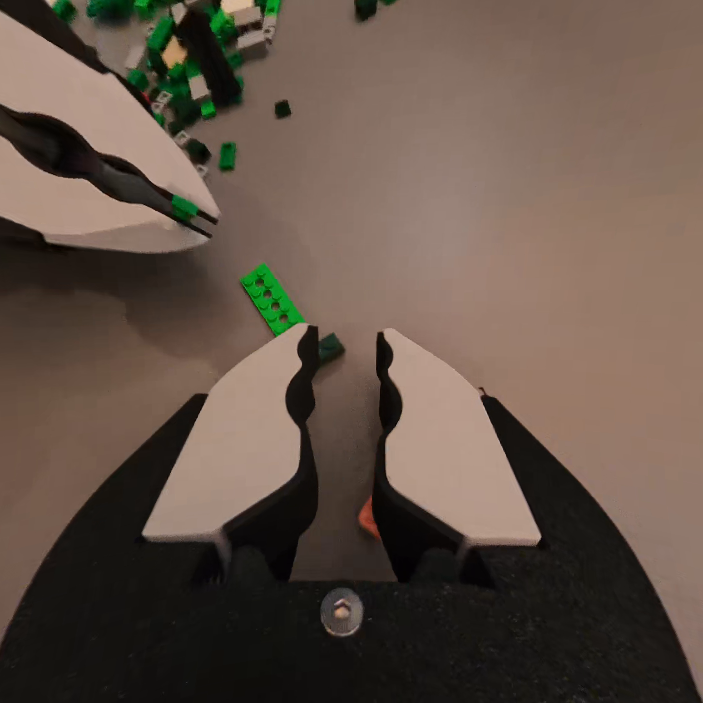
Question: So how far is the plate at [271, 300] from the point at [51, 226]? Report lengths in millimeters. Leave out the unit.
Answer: 88

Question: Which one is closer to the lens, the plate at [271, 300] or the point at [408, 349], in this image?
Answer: point at [408, 349]

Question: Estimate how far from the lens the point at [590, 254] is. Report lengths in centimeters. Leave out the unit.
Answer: 16.8

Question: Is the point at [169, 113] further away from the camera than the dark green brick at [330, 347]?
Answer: yes

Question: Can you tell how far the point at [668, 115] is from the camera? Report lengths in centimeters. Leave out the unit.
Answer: 17.7

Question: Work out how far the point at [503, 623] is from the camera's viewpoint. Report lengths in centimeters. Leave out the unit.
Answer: 4.8

